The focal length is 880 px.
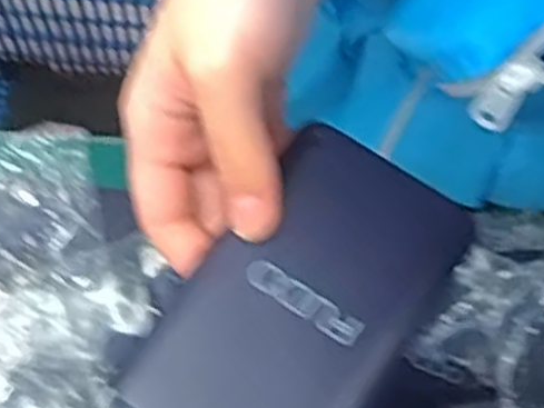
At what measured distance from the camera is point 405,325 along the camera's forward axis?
0.28 metres

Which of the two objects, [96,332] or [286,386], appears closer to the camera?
[286,386]

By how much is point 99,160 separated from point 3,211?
69 millimetres

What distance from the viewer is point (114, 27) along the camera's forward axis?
3.965 feet

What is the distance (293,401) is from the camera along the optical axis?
266 mm

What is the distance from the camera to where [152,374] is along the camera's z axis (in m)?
0.27

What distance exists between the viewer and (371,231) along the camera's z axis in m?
0.28

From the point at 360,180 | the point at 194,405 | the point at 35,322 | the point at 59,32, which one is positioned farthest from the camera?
the point at 59,32

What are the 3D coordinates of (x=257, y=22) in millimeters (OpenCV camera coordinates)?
(-4, -53, 259)

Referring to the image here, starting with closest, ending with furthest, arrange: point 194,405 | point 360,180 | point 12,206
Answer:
point 194,405 → point 360,180 → point 12,206

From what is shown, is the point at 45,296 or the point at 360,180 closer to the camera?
the point at 360,180

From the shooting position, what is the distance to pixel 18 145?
1.813 feet

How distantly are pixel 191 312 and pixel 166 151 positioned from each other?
5.3 centimetres

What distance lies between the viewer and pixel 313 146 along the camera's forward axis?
0.957 feet

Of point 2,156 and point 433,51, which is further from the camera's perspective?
point 2,156

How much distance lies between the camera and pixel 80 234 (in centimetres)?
52.8

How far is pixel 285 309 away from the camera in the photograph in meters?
0.27

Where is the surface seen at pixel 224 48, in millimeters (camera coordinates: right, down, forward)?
(-14, -45, 258)

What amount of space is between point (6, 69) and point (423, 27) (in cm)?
112.7

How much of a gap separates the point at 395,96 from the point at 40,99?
95.6 centimetres

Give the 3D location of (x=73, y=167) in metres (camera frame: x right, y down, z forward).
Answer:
(-0.126, -0.023, 0.551)

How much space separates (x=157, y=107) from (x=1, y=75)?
1140mm

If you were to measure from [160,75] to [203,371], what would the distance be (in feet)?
0.31
